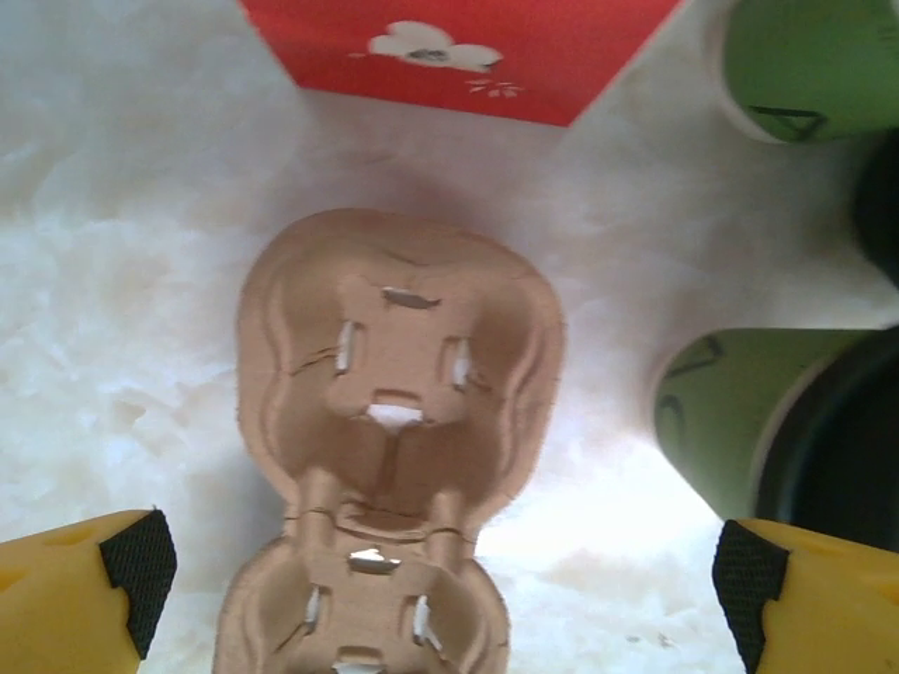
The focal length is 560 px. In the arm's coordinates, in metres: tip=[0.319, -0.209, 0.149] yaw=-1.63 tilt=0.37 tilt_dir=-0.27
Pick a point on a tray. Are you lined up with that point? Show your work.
Tray: pixel (402, 381)
Going straight down, the gripper lands at: (418, 394)
Offset right in the image ~ -0.007 m
Offset up in the image ~ 0.005 m
Image right, in the arm's axes = (cos(yaw), sin(yaw)) = (cos(-1.63), sin(-1.63)) = (-0.059, -0.998)
Image up, in the arm's axes = (-sin(yaw), cos(yaw)) = (0.998, -0.059)
Move = offset right * image right + offset up * image up = -0.007 * (-0.059, -0.998) + 0.005 * (0.998, -0.059) = (0.005, 0.007) m
Target = tip + move = (0.319, -0.209) + (0.005, 0.007) = (0.324, -0.202) m
Distance to move = sqrt(0.005**2 + 0.007**2) = 0.009 m
Lined up (within 0.02 m)? 0.009 < 0.02, so yes
